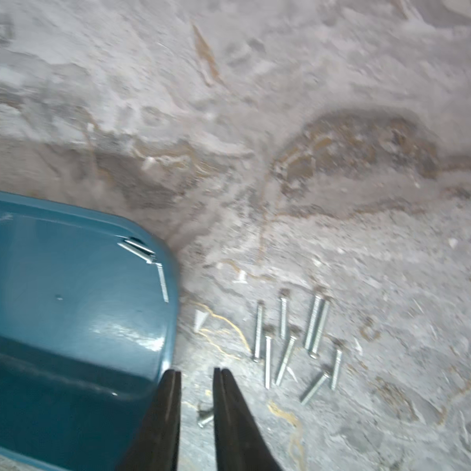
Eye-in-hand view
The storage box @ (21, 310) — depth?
24.8 cm
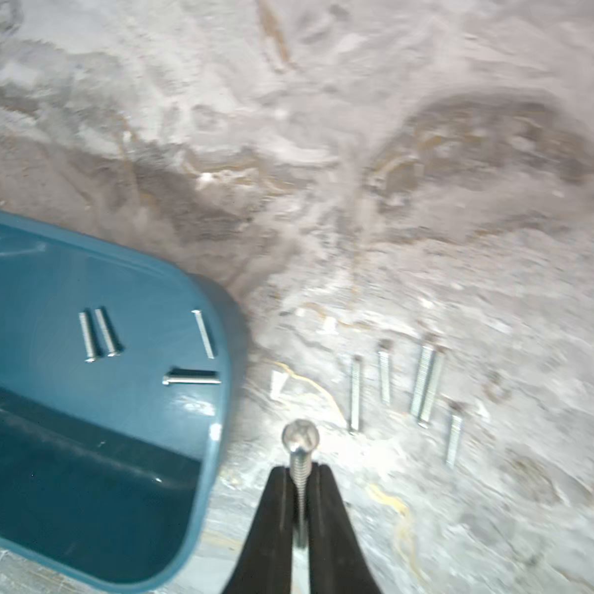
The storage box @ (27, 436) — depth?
24.4 cm
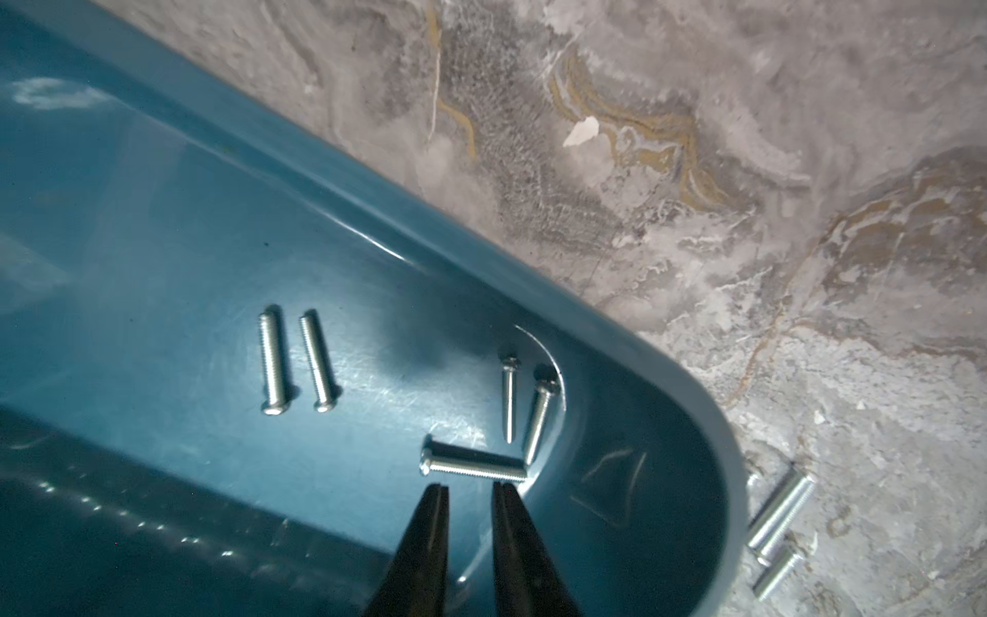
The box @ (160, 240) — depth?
11.0 cm
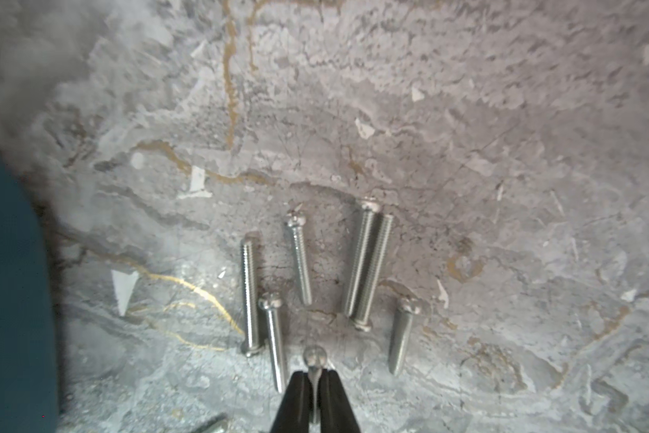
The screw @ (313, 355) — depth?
11.3 cm
